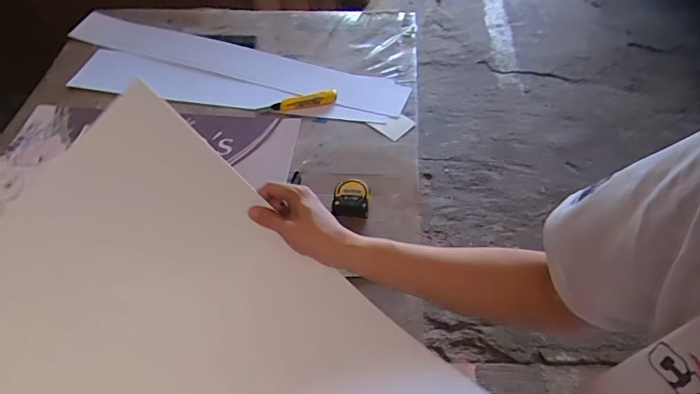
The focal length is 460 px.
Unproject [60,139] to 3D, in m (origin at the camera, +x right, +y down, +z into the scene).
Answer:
(-0.616, -0.123, 0.990)

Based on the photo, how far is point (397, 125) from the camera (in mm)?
991

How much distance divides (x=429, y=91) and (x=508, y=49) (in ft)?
1.80

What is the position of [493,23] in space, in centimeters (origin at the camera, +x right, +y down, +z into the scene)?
(79.0, -95.5, 255.6)

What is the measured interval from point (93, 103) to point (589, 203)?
42.01 inches

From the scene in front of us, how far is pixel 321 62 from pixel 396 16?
276mm

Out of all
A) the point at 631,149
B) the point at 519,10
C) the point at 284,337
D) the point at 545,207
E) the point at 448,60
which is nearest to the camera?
the point at 284,337

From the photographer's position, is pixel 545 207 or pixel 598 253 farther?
pixel 545 207

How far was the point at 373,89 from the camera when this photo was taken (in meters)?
1.06

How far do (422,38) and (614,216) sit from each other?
89.26 inches

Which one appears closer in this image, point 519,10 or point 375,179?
point 375,179

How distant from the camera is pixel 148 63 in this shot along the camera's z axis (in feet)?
3.83

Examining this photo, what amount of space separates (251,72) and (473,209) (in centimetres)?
104.5

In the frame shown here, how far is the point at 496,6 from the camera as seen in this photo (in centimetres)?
264.6

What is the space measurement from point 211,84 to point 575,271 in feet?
3.21

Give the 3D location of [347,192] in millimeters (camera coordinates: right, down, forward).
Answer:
(-4, -9, 845)

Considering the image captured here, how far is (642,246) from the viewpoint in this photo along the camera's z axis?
13.01 inches

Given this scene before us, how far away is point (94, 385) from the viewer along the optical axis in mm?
542

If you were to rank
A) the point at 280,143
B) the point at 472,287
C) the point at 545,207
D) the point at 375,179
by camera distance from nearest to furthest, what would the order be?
the point at 472,287 → the point at 375,179 → the point at 280,143 → the point at 545,207

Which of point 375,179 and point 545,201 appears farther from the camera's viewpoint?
point 545,201

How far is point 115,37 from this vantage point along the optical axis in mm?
1214

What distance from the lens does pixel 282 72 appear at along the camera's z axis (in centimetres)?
111.6

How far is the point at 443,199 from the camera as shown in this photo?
1.83 meters
